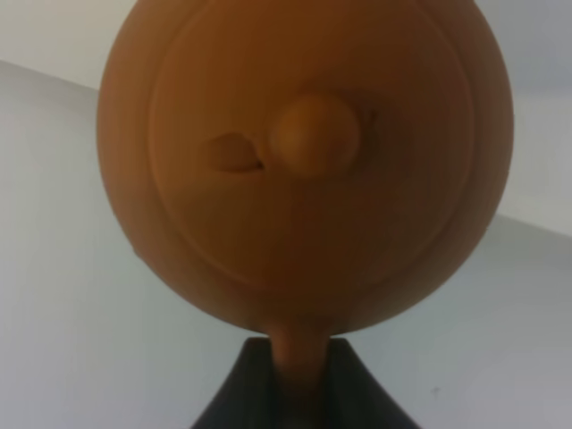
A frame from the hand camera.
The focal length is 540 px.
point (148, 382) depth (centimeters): 32.8
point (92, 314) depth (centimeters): 32.9
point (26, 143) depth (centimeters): 31.4
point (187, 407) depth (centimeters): 32.3
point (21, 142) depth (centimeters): 31.4
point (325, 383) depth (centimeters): 10.2
